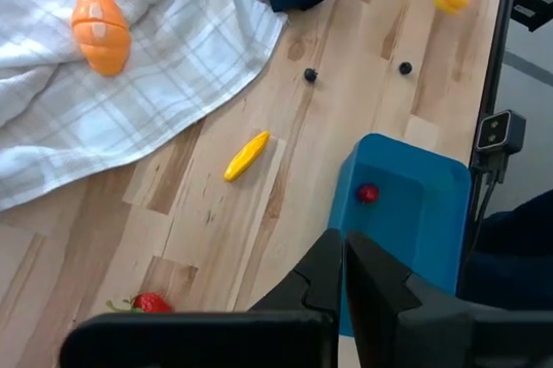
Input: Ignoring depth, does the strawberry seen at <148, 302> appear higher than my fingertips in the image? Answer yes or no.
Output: No.
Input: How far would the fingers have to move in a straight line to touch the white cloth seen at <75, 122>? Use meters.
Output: Looks like 0.322 meters.
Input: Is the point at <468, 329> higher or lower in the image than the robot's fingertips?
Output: In the image, the point at <468, 329> appears lower than the robot's fingertips.
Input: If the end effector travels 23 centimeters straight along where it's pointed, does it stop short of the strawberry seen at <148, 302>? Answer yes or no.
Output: No
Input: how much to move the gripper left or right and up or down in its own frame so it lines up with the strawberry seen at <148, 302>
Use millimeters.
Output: Move the gripper 163 millimeters left and 145 millimeters down.
